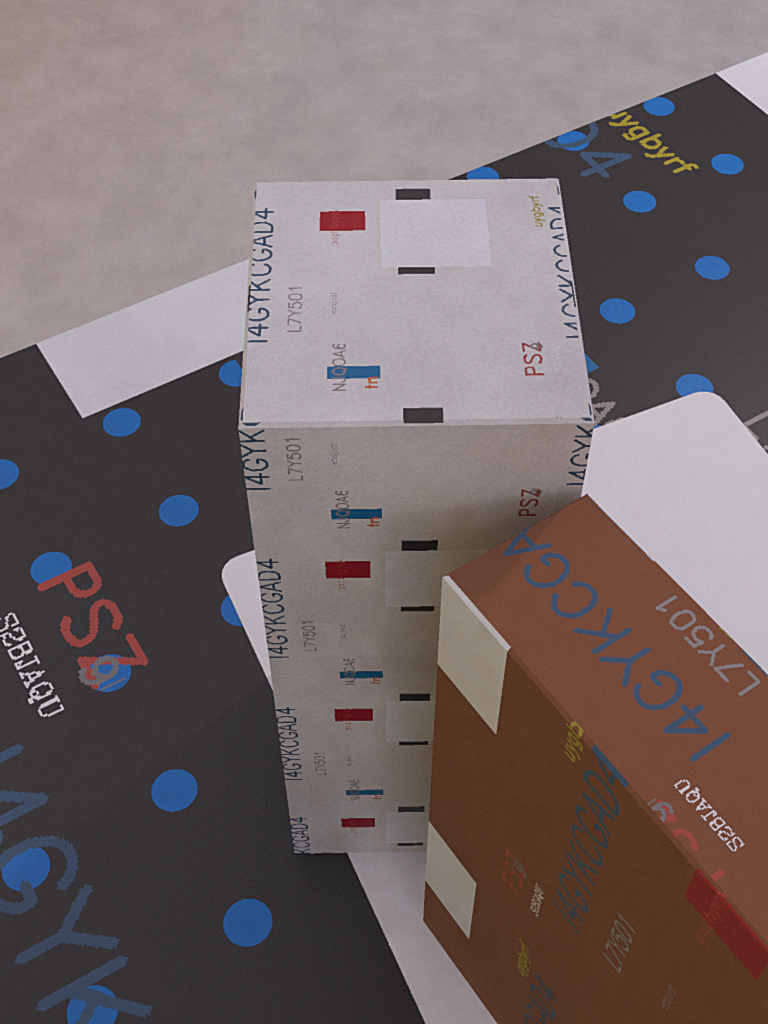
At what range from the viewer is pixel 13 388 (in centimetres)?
53.3

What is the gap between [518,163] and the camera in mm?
616

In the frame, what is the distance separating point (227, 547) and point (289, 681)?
0.159m

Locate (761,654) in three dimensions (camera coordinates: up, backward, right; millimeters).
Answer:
(-48, -458, 127)

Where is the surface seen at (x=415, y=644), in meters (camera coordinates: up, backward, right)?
(-0.031, -0.321, 0.007)

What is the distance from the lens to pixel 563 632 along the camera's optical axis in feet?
0.827

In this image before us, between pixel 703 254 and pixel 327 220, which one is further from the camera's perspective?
pixel 703 254

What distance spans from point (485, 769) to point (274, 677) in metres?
0.065

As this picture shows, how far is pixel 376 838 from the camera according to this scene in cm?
40.7

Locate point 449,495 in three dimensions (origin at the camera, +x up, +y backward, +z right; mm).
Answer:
(3, -276, 13)

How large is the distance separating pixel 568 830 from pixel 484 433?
0.079 metres

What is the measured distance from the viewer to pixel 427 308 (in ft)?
0.908

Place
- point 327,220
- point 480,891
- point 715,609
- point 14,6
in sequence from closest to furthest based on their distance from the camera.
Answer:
1. point 327,220
2. point 480,891
3. point 715,609
4. point 14,6

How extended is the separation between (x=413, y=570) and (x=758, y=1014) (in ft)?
0.372

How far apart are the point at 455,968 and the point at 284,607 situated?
14.7cm

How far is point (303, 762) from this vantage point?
1.205 feet

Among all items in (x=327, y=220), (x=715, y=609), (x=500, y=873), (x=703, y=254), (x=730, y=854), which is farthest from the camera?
(x=703, y=254)

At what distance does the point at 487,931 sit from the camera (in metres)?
0.349

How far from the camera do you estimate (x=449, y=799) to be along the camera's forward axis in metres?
0.323

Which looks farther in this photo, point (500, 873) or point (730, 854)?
point (500, 873)

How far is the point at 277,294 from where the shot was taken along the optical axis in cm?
27.9

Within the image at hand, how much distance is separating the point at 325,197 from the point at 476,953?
20.4 centimetres

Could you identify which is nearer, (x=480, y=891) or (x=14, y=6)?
(x=480, y=891)
